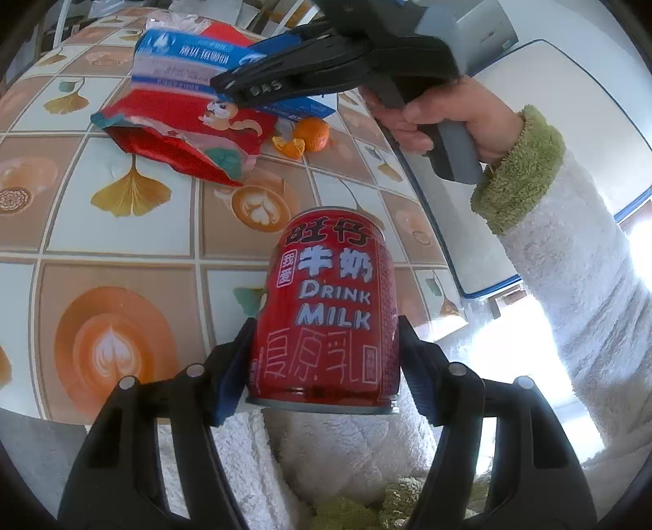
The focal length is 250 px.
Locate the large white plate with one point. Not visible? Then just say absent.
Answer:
absent
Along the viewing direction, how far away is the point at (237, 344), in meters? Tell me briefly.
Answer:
Estimated at 0.089 metres.
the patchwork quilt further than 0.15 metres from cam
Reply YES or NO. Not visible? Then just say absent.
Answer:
absent
